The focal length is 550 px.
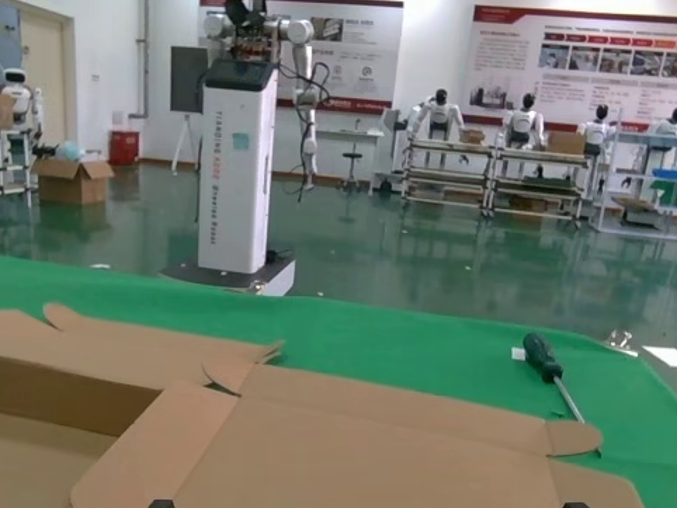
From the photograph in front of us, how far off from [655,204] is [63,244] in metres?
5.37

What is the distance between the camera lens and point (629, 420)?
559mm

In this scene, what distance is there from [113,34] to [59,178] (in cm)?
231.8

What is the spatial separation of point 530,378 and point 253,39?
7.693ft

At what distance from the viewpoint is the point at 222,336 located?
0.66 meters

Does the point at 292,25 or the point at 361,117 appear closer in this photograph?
the point at 292,25

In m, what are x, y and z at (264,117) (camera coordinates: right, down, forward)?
(-0.331, -0.609, 2.491)

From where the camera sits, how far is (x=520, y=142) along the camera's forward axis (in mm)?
5938

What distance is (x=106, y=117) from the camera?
660.2cm

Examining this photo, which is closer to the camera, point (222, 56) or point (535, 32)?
point (222, 56)

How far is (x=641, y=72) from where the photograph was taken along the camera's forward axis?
5.92 meters

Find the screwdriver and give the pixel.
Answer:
(548, 368)

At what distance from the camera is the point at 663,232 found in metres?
5.62

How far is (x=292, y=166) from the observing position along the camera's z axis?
6057 mm

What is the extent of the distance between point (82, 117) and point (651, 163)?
244.19 inches

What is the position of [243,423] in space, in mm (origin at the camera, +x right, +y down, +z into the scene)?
(-68, 122, 388)

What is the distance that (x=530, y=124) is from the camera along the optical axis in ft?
19.23

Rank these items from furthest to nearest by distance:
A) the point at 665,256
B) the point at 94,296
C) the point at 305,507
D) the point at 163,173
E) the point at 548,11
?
1. the point at 163,173
2. the point at 548,11
3. the point at 665,256
4. the point at 94,296
5. the point at 305,507
